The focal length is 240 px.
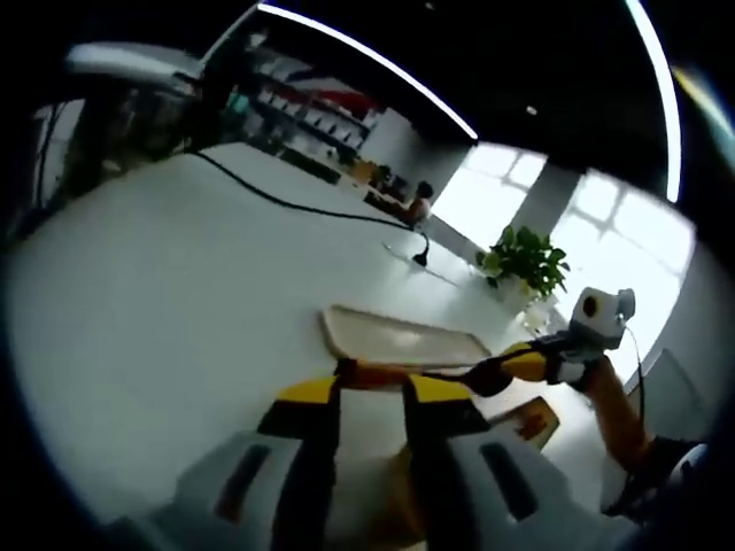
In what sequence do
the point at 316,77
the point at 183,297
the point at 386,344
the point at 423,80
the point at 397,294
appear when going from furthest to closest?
the point at 316,77
the point at 423,80
the point at 397,294
the point at 386,344
the point at 183,297

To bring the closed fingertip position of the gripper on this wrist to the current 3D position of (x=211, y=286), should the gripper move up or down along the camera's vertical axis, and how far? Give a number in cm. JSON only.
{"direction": "up", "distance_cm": 4.1}

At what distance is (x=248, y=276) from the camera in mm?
162

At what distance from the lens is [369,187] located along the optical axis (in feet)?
9.341

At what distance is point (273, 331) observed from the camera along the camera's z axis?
13.4cm

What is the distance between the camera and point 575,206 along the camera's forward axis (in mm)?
1945

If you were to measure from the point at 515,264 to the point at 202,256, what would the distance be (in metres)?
1.036

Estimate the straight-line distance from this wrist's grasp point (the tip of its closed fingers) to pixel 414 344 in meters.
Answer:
0.100

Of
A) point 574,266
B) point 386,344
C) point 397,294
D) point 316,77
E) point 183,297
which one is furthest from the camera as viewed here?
point 316,77

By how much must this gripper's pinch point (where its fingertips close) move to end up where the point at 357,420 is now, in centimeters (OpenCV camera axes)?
(-0.7, 3.0, -1.3)

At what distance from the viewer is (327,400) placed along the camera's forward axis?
0.085 meters

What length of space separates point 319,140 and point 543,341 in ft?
15.689

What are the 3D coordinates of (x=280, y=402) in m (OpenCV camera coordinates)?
(-0.037, 0.051, 0.078)

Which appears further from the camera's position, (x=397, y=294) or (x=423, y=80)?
(x=423, y=80)

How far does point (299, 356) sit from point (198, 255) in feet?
0.347

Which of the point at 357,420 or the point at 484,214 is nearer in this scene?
the point at 357,420

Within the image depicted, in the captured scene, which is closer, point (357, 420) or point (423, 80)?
point (357, 420)

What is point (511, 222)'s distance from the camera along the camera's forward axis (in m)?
2.653

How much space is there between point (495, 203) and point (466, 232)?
61.1cm

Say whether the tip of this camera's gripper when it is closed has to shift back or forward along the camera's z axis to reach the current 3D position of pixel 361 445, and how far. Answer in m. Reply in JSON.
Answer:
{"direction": "back", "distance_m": 0.028}

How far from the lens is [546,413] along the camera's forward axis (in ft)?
0.612

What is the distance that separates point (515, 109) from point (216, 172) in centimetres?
335.3

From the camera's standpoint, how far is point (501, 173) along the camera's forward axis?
303.6 cm

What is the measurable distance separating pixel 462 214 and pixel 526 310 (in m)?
2.948

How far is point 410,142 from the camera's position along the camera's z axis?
15.155ft

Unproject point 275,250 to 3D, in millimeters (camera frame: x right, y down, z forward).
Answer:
(-98, -20, 218)

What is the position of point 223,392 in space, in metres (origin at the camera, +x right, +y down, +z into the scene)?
(-0.068, 0.054, 0.081)
